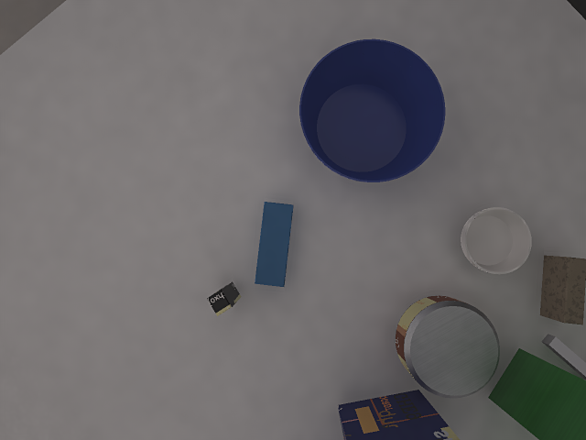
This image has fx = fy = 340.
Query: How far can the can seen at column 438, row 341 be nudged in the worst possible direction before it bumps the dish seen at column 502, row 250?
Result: Approximately 0.03 metres
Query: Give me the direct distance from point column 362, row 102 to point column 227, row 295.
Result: Approximately 0.22 metres
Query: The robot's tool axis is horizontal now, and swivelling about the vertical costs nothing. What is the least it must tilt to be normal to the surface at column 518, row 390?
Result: Approximately 0°
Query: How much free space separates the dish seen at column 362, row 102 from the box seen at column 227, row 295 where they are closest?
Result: Approximately 0.14 metres
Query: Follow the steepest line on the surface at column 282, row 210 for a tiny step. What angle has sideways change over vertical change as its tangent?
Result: Approximately 90°
